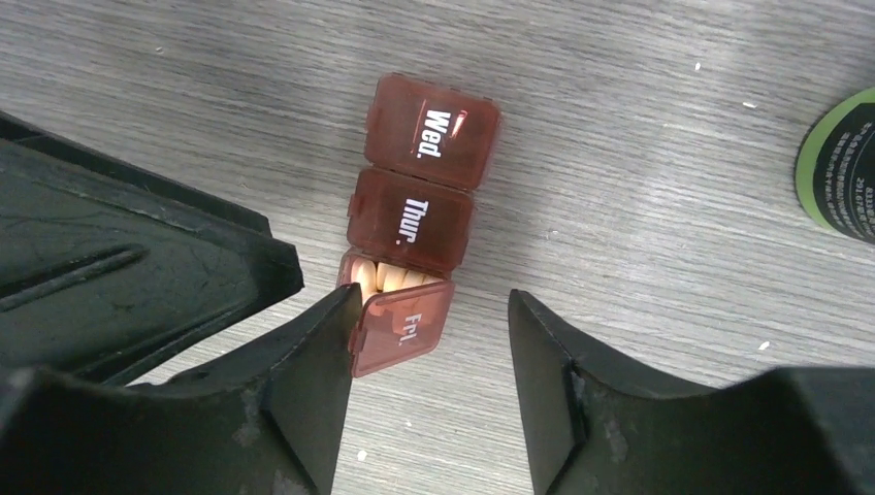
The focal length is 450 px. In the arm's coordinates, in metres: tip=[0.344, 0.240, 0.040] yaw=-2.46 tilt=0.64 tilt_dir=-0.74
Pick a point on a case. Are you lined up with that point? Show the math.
Case: pixel (411, 201)
Spot straight below the gripper: (430, 299)
Error right in the picture ≈ -0.006 m
Error up in the picture ≈ 0.033 m
Picture right, in the arm's axes = (cos(yaw), sin(yaw)) = (cos(-2.46), sin(-2.46)) = (-0.777, -0.630)
Picture up, in the arm's axes = (-sin(yaw), cos(yaw)) = (0.630, -0.777)
Move = error right × picture right + error up × picture up = -0.006 × (-0.777, -0.630) + 0.033 × (0.630, -0.777) = (0.025, -0.022) m
Target = tip + move = (0.344, 0.240) + (0.025, -0.022) = (0.369, 0.218) m
Distance to move = √(0.025² + (-0.022)²) = 0.033 m
Lined up (within 0.02 m)? 0.033 ≥ 0.02, so no
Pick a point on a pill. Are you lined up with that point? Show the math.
Pill: pixel (396, 272)
Spot straight below the gripper: (430, 299)
Error right in the picture ≈ -0.010 m
Error up in the picture ≈ 0.010 m
Picture right, in the arm's axes = (cos(yaw), sin(yaw)) = (cos(-2.46), sin(-2.46)) = (-0.777, -0.630)
Picture up, in the arm's axes = (-sin(yaw), cos(yaw)) = (0.630, -0.777)
Move = error right × picture right + error up × picture up = -0.010 × (-0.777, -0.630) + 0.010 × (0.630, -0.777) = (0.014, -0.001) m
Target = tip + move = (0.344, 0.240) + (0.014, -0.001) = (0.358, 0.239) m
Distance to move = √(0.014² + (-0.001)²) = 0.014 m
Lined up (within 0.02 m)? 0.014 < 0.02, so yes
